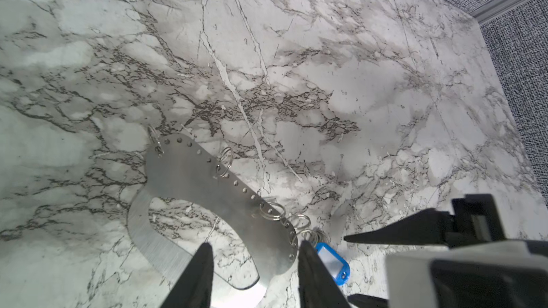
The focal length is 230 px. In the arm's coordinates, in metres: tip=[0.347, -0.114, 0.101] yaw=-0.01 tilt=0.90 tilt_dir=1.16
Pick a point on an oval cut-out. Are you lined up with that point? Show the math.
Oval cut-out: at (203, 233)
Spot straight below the gripper: (196, 235)
Error right in the image ≈ 0.005 m
Error up in the image ≈ 0.001 m
Image right, in the arm's axes = (cos(yaw), sin(yaw)) = (cos(-0.01), sin(-0.01)) = (1.000, -0.010)
Image up, in the arm's axes = (-sin(yaw), cos(yaw)) = (0.010, 1.000)
Move = error right · image right + error up · image up = 0.005 · (1.000, -0.010) + 0.001 · (0.010, 1.000) = (0.005, 0.001) m
Target = tip + move = (0.347, -0.114) + (0.005, 0.001) = (0.352, -0.113) m
Distance to move = √(0.005² + 0.001²) = 0.005 m
Lined up (within 0.02 m)? 0.005 < 0.02, so yes
